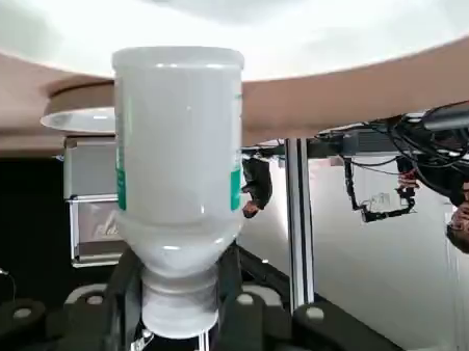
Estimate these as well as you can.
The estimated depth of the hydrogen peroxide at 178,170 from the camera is 12.4 cm.
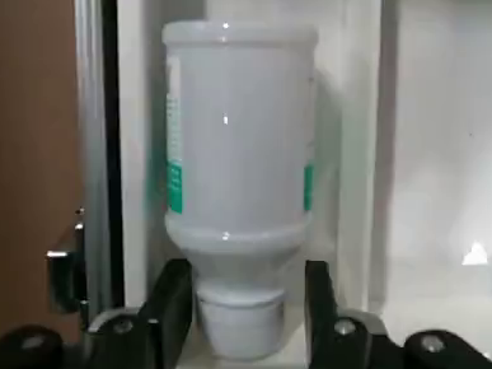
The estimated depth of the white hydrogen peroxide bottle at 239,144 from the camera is 12.5 cm.
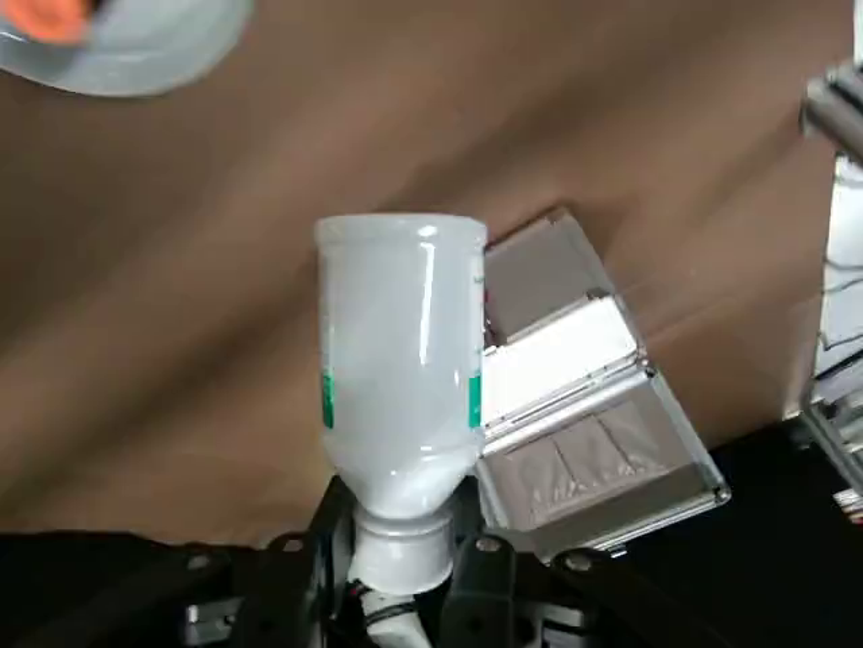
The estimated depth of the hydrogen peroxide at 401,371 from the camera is 12.4 cm.
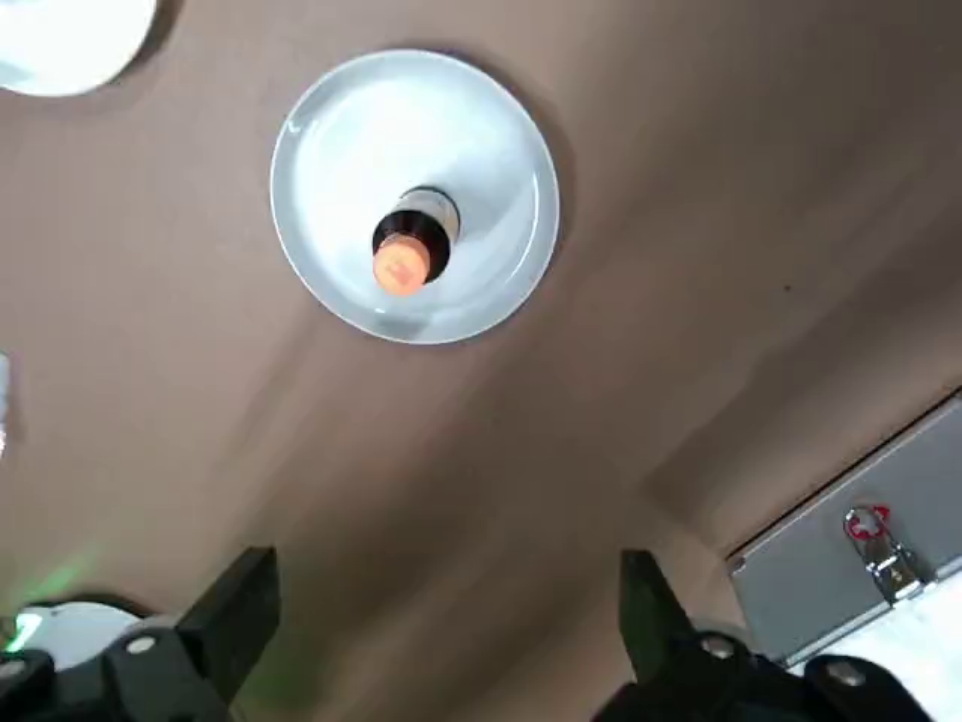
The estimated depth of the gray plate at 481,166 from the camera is 36.7 cm.
